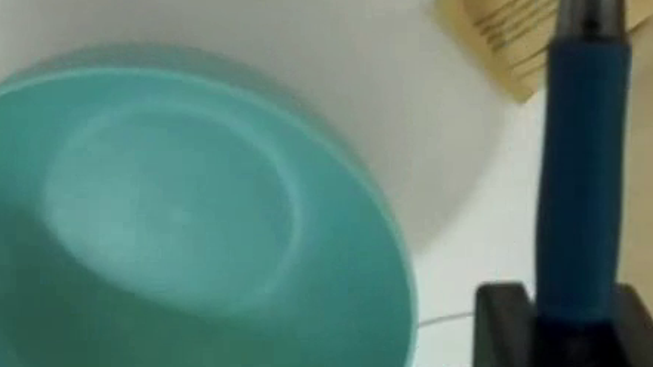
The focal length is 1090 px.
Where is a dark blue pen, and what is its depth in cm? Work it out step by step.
Location: (588, 58)
Opposite edges: (547, 118), (625, 123)
Span in the image = √((625 - 547)² + (123 - 118)²) = 78 px
Actual span ≈ 1.1 cm
Depth = focal length · actual span / span in the image = 1090 · 1.1 / 78 = 15.4 cm
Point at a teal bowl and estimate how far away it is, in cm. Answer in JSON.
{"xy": [134, 280], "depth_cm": 38.7}
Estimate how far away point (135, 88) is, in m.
0.34
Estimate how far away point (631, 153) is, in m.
0.37
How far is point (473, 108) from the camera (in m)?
0.37
